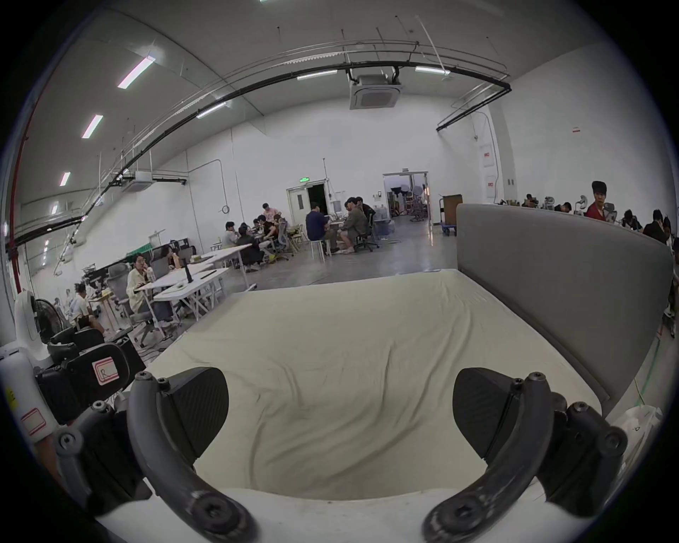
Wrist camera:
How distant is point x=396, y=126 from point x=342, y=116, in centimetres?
196.2
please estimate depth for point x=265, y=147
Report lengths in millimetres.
6214
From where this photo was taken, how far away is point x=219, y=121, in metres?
5.114
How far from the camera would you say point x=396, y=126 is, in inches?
229.7
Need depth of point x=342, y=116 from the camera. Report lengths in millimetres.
5787
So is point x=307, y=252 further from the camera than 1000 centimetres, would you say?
No
